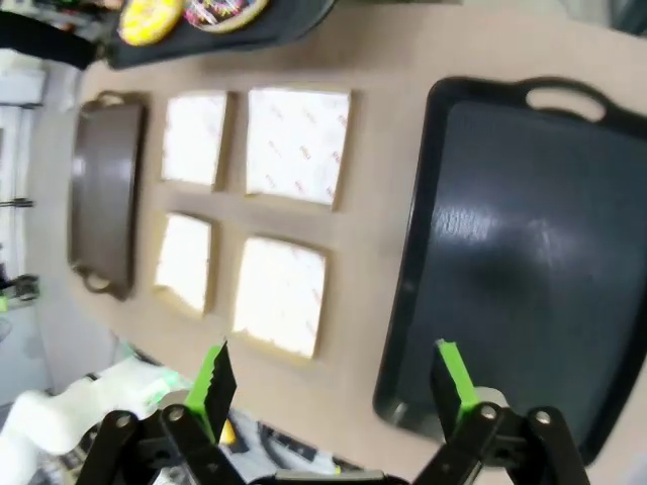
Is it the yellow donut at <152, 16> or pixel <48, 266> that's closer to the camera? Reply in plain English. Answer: The yellow donut at <152, 16>, I think.
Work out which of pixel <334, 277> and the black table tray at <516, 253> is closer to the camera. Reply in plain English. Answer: The black table tray at <516, 253>.
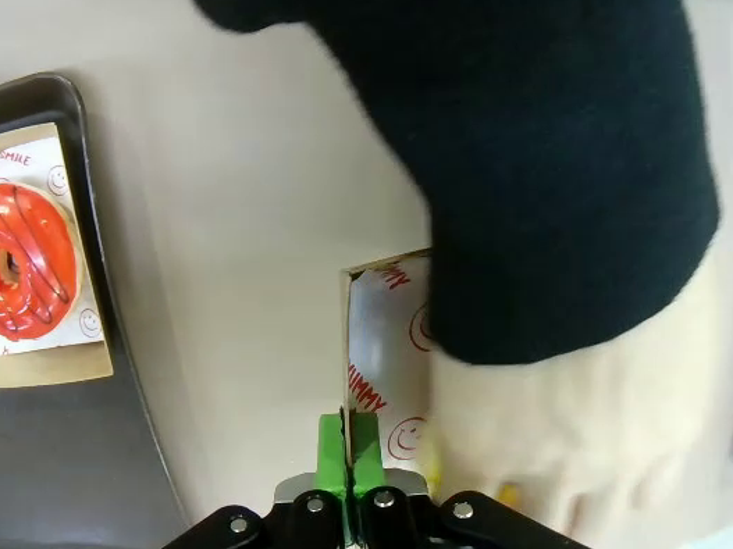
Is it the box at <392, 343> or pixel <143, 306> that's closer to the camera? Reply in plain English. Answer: The box at <392, 343>, I think.
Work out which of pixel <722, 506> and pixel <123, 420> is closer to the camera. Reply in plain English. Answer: Pixel <123, 420>.
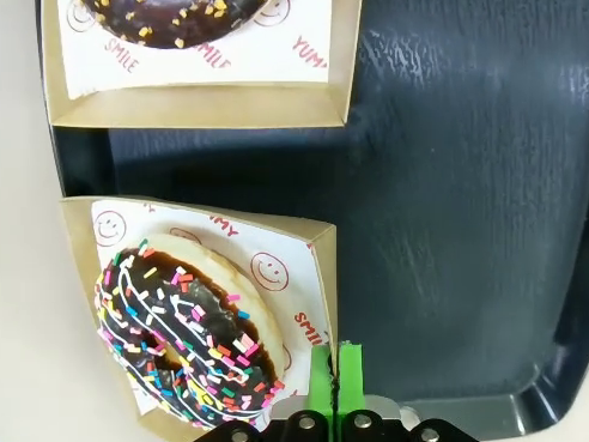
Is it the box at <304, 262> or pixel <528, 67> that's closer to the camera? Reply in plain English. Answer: The box at <304, 262>, I think.
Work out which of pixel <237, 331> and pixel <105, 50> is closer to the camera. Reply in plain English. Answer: Pixel <237, 331>.
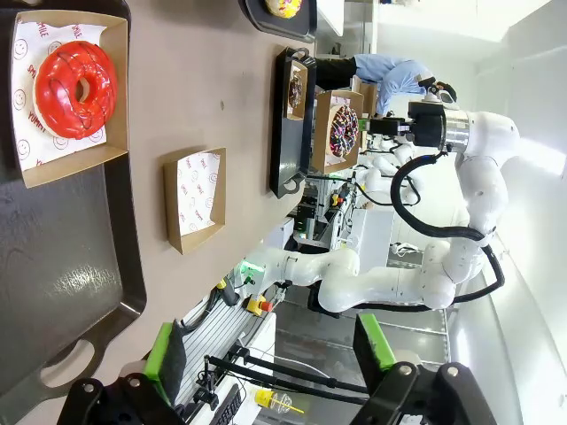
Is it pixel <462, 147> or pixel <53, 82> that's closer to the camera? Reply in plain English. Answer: Pixel <53, 82>, I think.
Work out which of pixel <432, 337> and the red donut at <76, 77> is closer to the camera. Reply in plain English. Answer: The red donut at <76, 77>.
